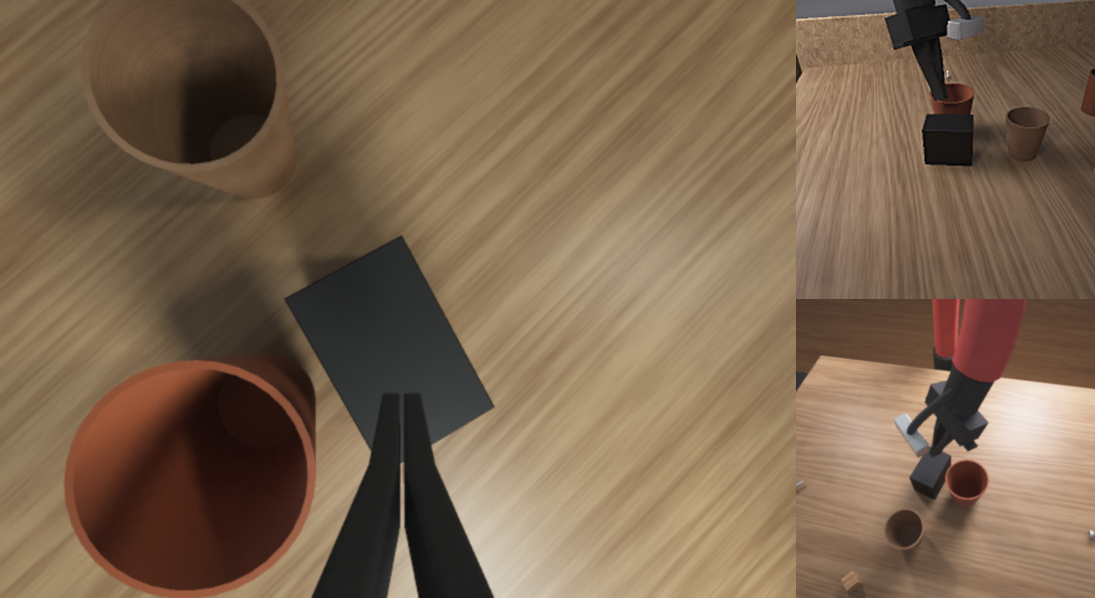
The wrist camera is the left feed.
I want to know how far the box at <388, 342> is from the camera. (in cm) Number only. 15
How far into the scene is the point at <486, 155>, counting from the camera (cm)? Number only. 23
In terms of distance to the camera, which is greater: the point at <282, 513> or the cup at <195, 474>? cup at <195, 474>
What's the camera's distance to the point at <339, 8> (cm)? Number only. 22
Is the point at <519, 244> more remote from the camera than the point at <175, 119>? Yes
